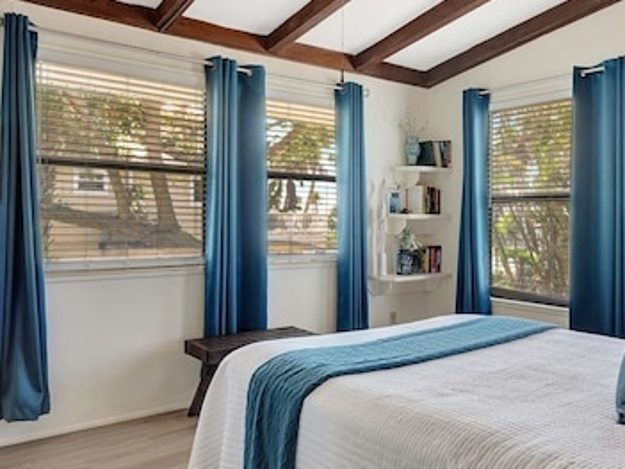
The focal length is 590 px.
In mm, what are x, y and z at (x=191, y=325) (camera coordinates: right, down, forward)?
(-800, 601, 3917)

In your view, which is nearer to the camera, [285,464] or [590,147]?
[285,464]

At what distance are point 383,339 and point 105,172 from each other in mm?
2113

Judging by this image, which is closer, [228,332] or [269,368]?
[269,368]

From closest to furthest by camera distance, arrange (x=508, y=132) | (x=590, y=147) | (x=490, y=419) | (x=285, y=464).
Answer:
(x=490, y=419), (x=285, y=464), (x=590, y=147), (x=508, y=132)

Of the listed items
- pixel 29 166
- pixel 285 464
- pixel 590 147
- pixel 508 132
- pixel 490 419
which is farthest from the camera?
pixel 508 132

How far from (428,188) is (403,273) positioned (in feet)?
2.50

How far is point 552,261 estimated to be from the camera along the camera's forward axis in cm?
424

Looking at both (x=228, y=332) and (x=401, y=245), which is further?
(x=401, y=245)

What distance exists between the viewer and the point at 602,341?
8.30 feet

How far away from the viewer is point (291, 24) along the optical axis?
3940 millimetres

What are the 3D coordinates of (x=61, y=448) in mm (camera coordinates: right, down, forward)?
(-1361, 1160, 3240)

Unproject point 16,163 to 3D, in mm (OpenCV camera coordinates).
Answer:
(-1570, -381, 3158)

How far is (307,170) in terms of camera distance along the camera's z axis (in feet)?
14.7

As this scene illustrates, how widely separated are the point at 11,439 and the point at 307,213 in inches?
93.9

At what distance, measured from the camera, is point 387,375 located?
1.96 meters

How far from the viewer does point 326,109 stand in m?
4.54

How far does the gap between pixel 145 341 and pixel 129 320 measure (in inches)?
7.0

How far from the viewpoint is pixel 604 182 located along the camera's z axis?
12.1 ft

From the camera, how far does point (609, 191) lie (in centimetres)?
366

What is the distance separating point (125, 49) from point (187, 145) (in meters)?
0.70

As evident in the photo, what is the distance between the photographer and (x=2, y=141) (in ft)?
10.3

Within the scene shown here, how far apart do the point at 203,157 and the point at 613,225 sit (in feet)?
8.83
